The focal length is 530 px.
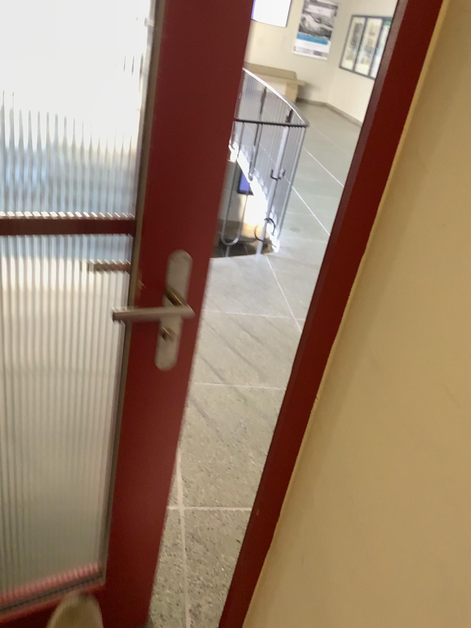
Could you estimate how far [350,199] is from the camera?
0.45 meters

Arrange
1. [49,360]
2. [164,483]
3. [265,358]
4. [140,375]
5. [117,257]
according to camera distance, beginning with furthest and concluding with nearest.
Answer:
[265,358] > [49,360] > [117,257] > [164,483] > [140,375]

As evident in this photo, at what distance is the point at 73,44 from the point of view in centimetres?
67

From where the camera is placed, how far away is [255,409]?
2246 millimetres

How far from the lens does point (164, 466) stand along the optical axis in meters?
1.07

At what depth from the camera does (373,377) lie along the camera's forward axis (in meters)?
0.42

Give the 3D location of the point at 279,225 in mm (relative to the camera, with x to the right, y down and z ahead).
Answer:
(316, -635, 3852)

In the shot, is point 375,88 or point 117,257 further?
point 117,257

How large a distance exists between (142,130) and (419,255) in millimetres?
517

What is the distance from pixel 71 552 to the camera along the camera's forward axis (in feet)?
5.18

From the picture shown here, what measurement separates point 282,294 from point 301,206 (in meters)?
1.85

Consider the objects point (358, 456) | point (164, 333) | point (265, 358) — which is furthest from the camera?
point (265, 358)

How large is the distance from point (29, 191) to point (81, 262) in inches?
13.1

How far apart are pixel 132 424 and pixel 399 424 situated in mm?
722

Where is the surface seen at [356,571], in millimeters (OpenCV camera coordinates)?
(95, 208, 420)

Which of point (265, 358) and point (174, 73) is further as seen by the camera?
point (265, 358)

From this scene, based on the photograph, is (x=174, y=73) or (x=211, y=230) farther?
(x=211, y=230)

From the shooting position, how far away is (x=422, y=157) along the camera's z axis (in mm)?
375

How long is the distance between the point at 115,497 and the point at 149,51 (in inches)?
32.4

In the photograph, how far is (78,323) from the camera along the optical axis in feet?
4.73

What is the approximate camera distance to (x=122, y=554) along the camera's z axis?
3.81 ft

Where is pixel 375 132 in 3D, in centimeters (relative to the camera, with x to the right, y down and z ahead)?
(11, -14, 41)

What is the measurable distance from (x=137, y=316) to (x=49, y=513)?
40.5 inches
